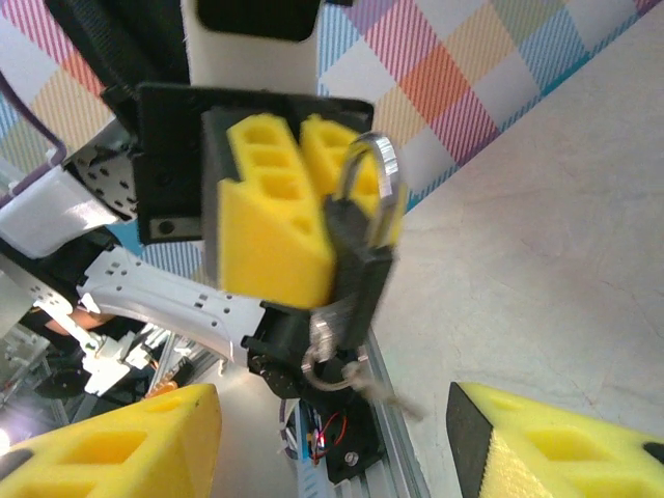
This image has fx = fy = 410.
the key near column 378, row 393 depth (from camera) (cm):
44.7
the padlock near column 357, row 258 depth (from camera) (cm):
9.2
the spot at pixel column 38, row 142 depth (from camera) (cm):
61.6
